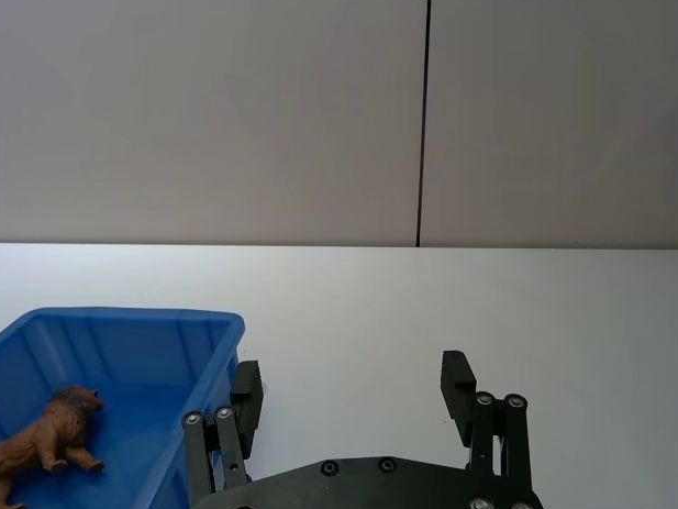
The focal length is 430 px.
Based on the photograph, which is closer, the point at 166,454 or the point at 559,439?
the point at 166,454

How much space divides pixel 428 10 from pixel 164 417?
1.504 feet

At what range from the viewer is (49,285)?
1.684ft

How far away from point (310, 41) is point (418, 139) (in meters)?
0.162

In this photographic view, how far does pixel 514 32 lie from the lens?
1.460 ft

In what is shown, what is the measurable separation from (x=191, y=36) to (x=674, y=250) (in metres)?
0.626

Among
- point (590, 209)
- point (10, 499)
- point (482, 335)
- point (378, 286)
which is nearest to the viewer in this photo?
point (10, 499)

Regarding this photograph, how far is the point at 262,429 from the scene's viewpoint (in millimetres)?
322

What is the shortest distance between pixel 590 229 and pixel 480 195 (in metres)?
0.146

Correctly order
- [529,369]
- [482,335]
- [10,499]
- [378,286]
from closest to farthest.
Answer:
[10,499] → [529,369] → [482,335] → [378,286]

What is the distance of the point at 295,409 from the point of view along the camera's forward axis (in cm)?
33.8

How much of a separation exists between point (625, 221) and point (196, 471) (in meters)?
0.568

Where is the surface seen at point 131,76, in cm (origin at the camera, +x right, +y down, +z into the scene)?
(-24.2, -20.7, 50.1)

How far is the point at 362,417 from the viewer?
1.081ft

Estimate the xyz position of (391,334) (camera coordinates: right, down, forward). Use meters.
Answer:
(0.050, 0.077, 0.414)

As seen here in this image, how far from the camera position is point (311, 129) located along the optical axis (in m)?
0.516

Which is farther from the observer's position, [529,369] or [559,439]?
[529,369]

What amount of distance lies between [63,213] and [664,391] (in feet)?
2.329

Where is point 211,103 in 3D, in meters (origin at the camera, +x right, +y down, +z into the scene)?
(-0.150, -0.178, 0.510)

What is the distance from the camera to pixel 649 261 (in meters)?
0.503

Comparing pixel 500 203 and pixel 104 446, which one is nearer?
pixel 104 446

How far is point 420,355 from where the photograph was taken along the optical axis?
387 mm

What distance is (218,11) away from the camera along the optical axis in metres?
0.466
